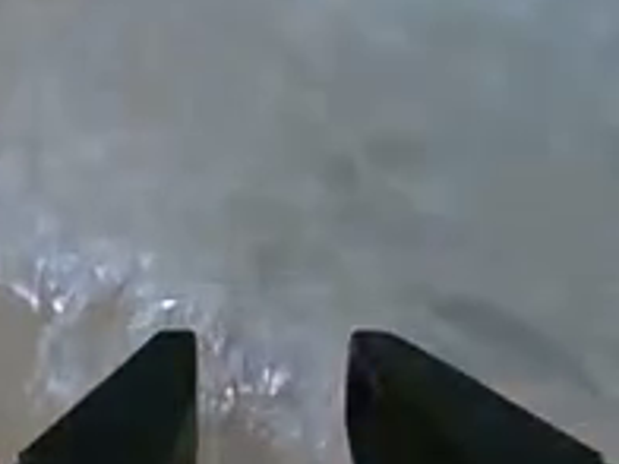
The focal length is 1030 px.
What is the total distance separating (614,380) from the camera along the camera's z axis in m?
0.175

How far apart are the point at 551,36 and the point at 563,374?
6.1 centimetres

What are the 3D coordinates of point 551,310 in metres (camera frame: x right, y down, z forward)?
(0.039, 0.013, 0.176)

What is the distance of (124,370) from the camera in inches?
3.62

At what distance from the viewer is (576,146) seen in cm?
18.6

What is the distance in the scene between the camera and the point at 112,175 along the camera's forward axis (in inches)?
6.46

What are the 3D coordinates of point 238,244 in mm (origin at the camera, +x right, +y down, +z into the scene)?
(-12, 2, 166)

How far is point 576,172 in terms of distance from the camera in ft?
0.604

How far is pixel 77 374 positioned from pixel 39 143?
3.9 centimetres

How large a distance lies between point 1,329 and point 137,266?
0.91 inches

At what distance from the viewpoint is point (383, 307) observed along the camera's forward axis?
0.551ft

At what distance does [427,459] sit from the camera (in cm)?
8.4

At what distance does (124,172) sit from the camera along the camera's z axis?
165 millimetres

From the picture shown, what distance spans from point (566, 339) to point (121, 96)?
84mm

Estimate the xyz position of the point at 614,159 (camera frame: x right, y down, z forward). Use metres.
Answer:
(0.053, -0.013, 0.186)

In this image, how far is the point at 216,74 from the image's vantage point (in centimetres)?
17.7

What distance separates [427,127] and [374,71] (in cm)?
1.4
